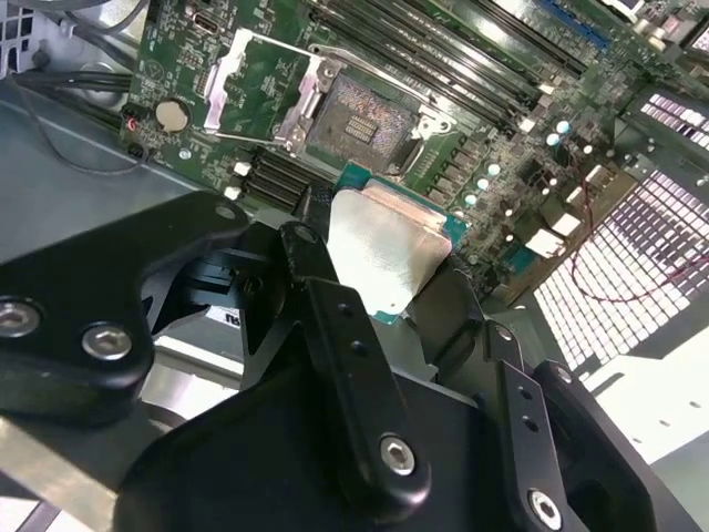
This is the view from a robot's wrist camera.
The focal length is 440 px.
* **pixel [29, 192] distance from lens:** 24 centimetres.
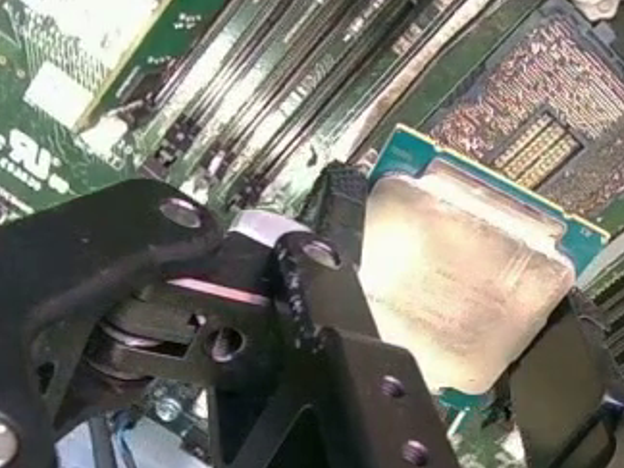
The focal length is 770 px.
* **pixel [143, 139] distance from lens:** 19 centimetres.
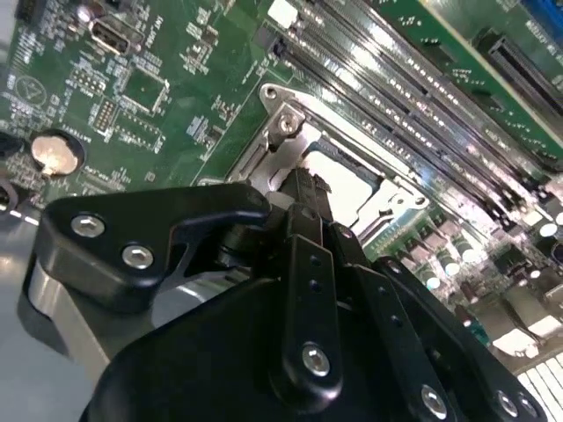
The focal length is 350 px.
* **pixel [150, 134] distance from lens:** 16 centimetres.
